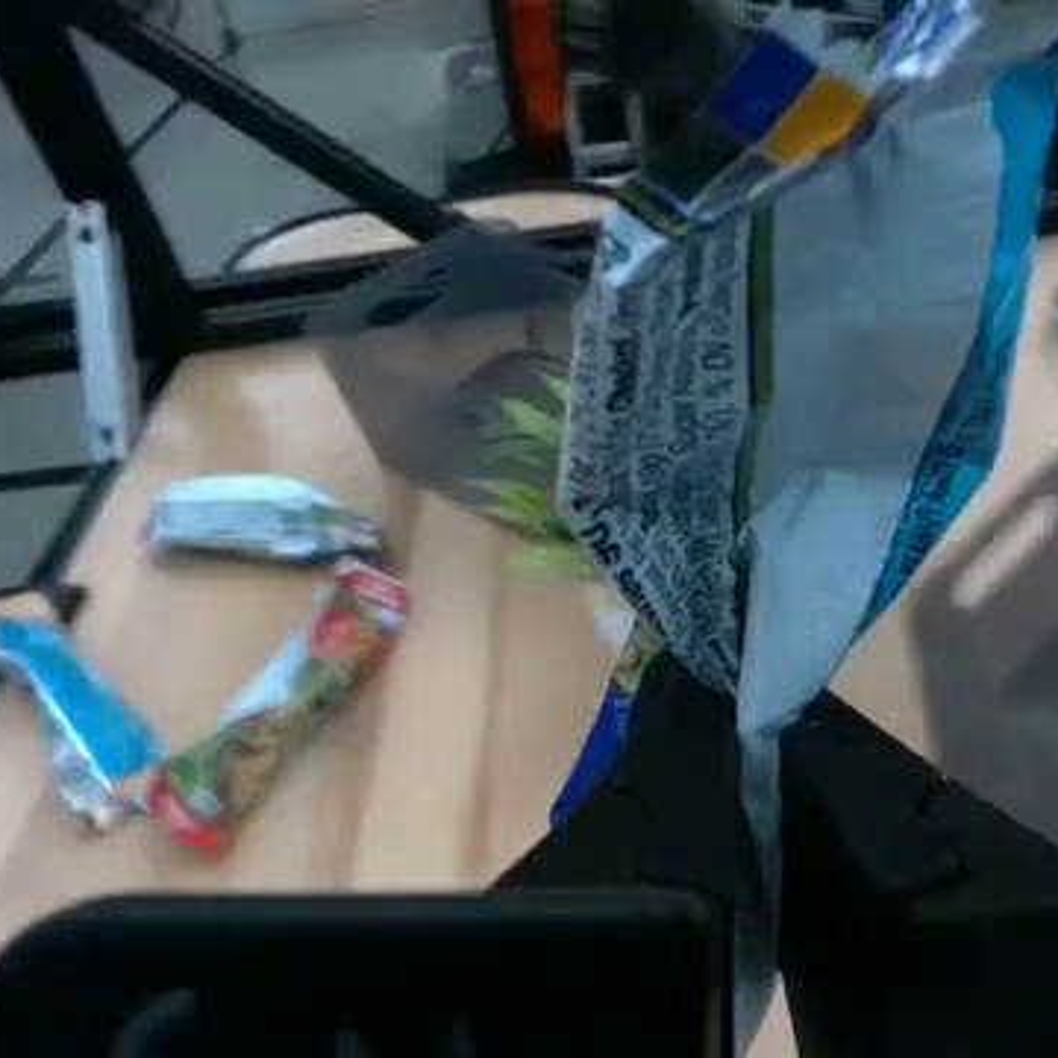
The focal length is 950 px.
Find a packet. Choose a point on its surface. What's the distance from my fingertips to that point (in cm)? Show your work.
Where the fingertips would meet: pixel (737, 696), depth ≈ 10.9 cm
Packet: pixel (213, 780), depth ≈ 35.5 cm
Forward = object depth - fingertip depth = 35.5 - 10.9 = 24.6 cm
Right of the fingertips ≈ -17.2 cm
Down from the fingertips ≈ 7.4 cm
Total distance = √(forward² + right² + down²) = √(24.6² + (-17.2)² + 7.4²) = 30.9 cm
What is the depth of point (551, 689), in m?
0.38
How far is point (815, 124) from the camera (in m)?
0.09
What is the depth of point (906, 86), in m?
0.08
